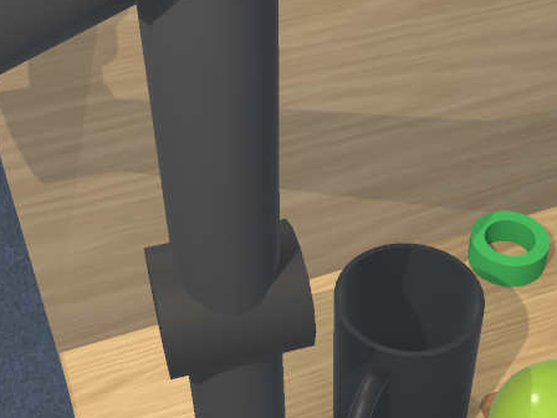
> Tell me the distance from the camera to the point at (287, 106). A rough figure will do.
0.86 m
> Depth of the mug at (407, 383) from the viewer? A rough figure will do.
0.46 m
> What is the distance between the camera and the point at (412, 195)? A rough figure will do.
0.99 m
